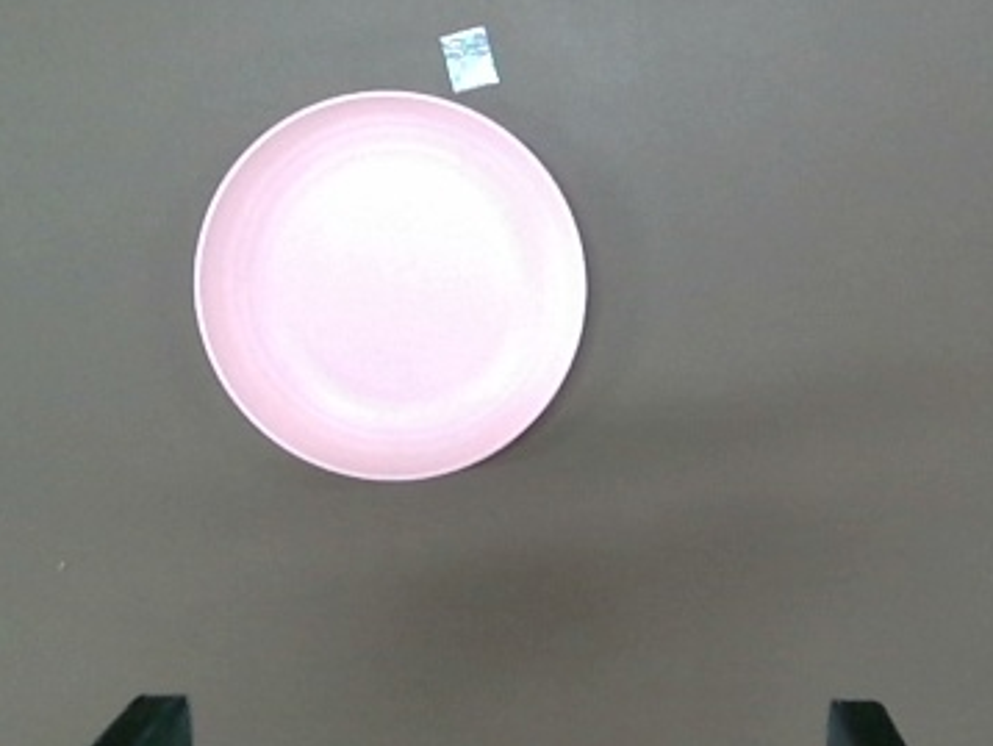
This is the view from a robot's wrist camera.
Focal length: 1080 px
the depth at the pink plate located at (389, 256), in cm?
55 centimetres
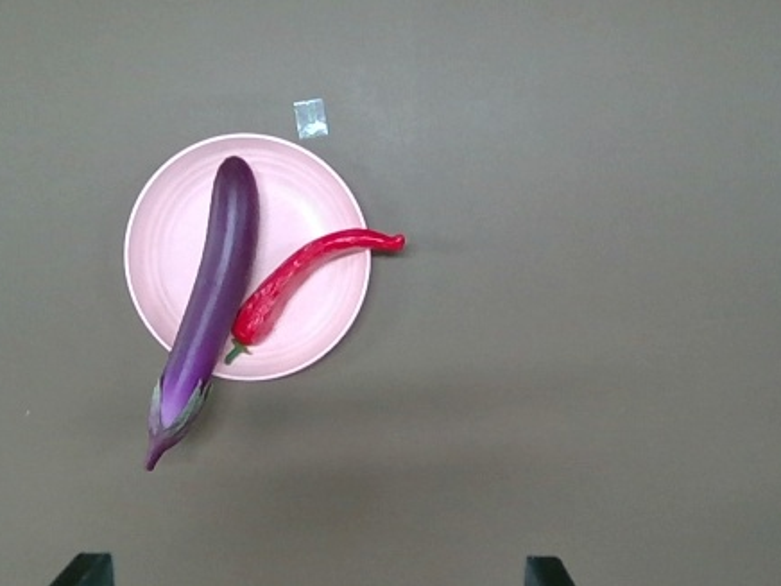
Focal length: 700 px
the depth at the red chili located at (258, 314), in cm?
55 centimetres
